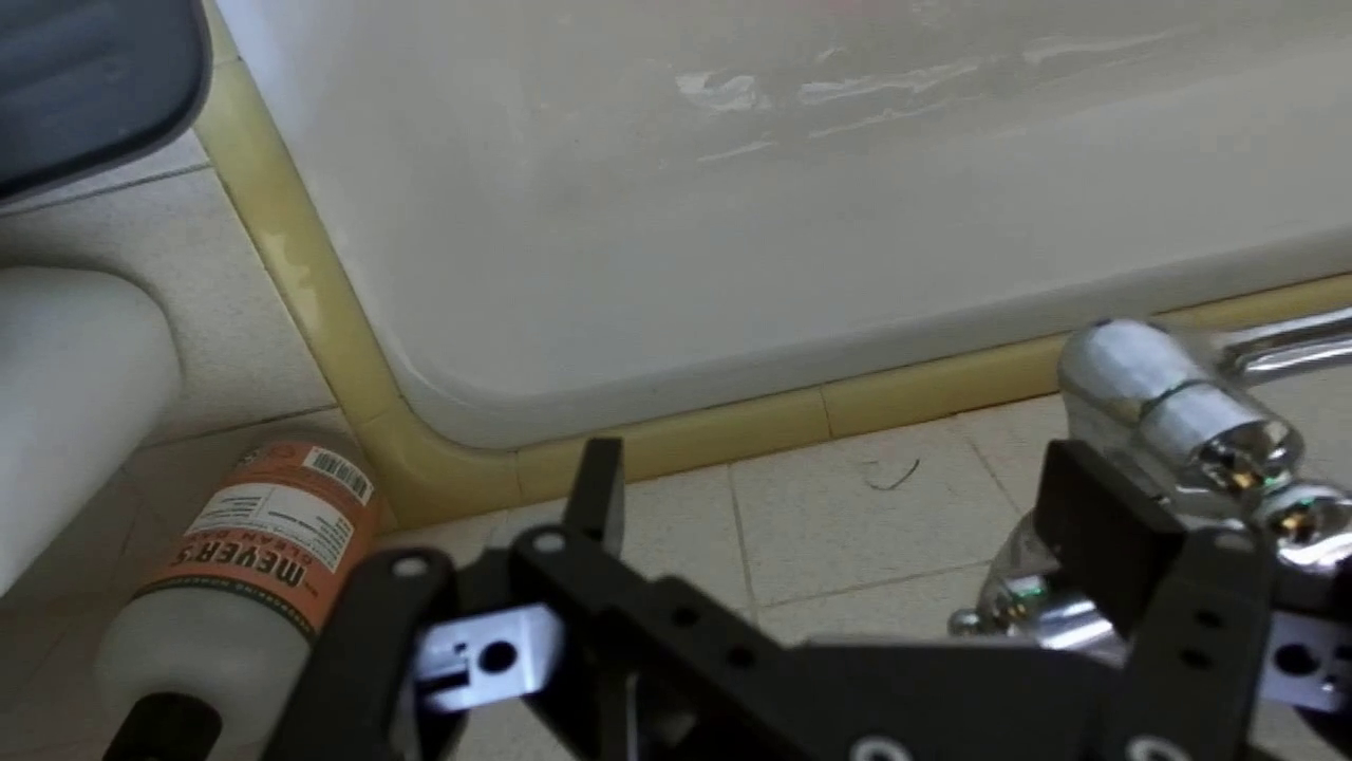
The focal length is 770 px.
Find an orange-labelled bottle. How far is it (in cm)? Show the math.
Location: (265, 540)
Edge pixels: (182, 692), (317, 441)
Span in the image = √((317 − 182)² + (692 − 441)²) = 285 px
Actual span ≈ 11.2 cm
Depth = focal length × actual span ÷ span in the image = 770 × 11.2 ÷ 285 = 30.3 cm
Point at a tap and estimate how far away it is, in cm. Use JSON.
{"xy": [1172, 401], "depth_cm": 18.4}
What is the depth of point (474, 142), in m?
0.46
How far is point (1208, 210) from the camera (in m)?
0.38
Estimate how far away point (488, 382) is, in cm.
38.0
